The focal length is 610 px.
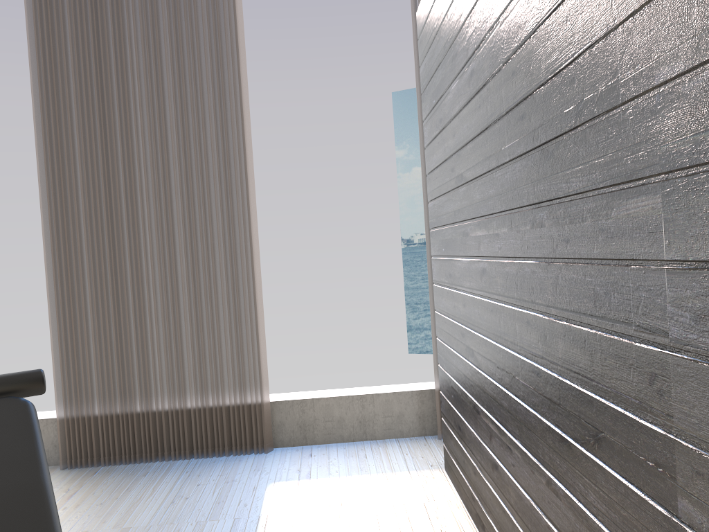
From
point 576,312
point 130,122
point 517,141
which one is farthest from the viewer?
point 130,122

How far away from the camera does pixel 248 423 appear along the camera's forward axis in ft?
10.9

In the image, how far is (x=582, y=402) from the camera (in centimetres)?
123

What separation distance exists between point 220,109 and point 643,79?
2.67 meters

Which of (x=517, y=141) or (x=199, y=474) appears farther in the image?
(x=199, y=474)

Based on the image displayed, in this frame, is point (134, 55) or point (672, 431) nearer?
point (672, 431)

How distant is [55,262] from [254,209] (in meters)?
1.08

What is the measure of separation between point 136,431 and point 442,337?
5.72 feet

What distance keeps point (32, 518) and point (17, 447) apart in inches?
9.9

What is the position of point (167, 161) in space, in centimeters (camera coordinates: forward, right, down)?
(326, -99, -55)

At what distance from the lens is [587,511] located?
1.25m

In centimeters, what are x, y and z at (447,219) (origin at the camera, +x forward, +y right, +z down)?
(244, 37, -18)

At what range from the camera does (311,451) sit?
10.9 feet

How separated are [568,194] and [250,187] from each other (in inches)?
91.0

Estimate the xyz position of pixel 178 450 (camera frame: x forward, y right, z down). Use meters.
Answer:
(3.30, -0.95, 0.99)

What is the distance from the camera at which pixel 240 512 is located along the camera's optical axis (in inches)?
101

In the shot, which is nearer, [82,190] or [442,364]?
[442,364]

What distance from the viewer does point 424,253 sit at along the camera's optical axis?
33.9m

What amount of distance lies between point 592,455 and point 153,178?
269 centimetres

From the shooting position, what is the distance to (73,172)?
3.24 metres

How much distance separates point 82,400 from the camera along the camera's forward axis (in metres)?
3.28

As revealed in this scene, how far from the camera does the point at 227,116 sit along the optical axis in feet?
10.8

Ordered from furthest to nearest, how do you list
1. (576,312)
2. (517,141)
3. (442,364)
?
(442,364) → (517,141) → (576,312)
